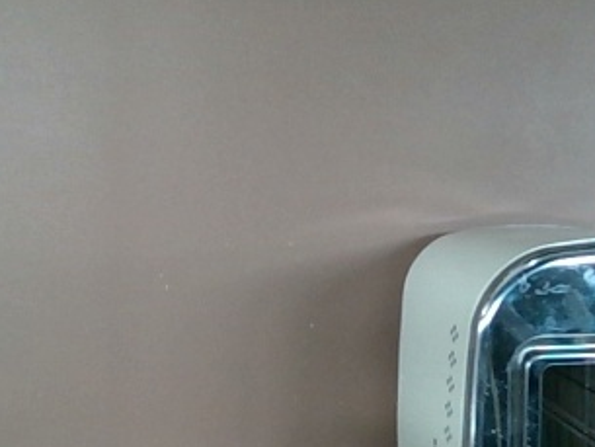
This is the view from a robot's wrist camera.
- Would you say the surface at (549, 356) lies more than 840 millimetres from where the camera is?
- no
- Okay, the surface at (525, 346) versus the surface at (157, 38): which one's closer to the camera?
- the surface at (525, 346)
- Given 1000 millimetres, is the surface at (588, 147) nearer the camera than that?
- yes
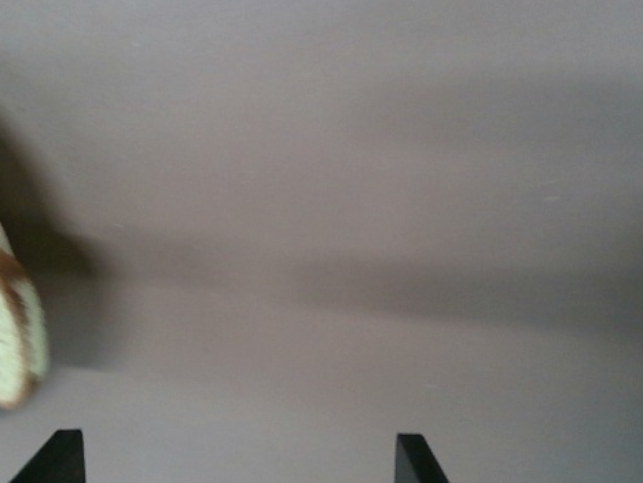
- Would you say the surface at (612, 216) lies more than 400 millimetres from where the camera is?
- no
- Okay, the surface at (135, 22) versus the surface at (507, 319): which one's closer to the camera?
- the surface at (135, 22)
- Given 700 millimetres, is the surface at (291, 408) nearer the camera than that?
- yes
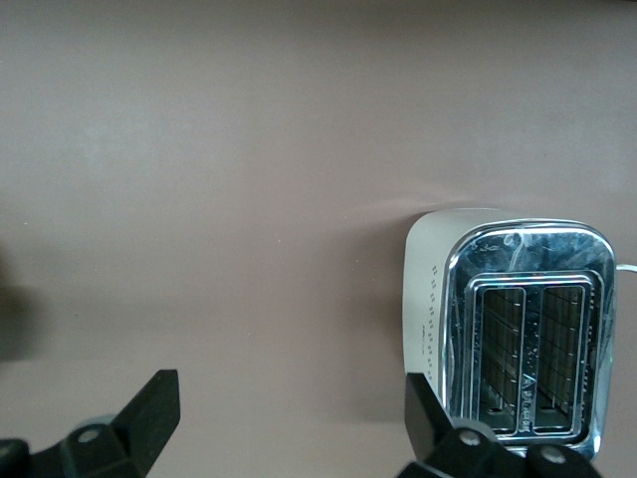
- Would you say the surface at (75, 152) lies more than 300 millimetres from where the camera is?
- yes
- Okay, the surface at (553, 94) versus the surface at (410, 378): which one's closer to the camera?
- the surface at (410, 378)
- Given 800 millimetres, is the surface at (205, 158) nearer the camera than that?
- yes
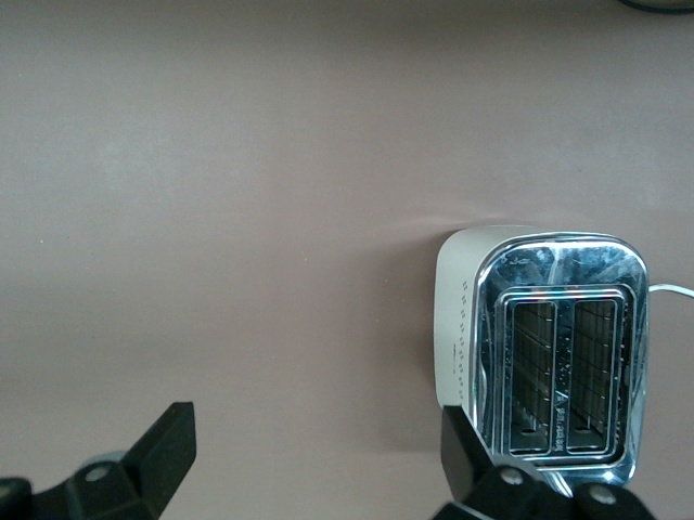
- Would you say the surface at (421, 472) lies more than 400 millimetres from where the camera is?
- yes
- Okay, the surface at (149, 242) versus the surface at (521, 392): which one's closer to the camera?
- the surface at (521, 392)
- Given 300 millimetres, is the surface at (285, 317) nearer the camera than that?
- no
